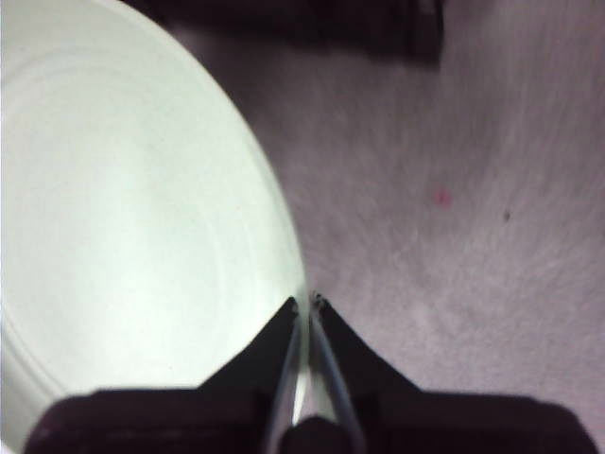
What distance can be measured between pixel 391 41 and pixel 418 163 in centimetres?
7.2

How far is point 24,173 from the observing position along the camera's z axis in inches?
7.15

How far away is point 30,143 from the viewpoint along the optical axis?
0.178 metres

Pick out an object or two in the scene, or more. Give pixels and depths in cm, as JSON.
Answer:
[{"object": "green plate", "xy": [124, 246], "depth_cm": 17.6}]

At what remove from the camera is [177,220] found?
0.549 feet

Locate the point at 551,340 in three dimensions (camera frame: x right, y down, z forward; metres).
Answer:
(0.139, 0.067, 0.247)

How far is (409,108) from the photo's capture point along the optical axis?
260 mm

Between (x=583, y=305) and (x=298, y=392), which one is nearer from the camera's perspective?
(x=298, y=392)

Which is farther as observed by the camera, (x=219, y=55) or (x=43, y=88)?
(x=219, y=55)

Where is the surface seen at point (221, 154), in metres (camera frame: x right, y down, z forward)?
(-0.032, -0.026, 0.157)

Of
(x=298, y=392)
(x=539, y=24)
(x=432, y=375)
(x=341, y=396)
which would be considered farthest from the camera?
(x=432, y=375)

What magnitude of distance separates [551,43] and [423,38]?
7.8 cm

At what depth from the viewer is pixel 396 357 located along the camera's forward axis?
0.275m

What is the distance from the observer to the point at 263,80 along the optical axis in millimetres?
287

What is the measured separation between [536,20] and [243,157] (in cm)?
19.0

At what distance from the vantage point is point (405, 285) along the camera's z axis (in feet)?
0.885

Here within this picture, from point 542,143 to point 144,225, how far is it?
213 millimetres

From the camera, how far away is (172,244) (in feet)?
0.556
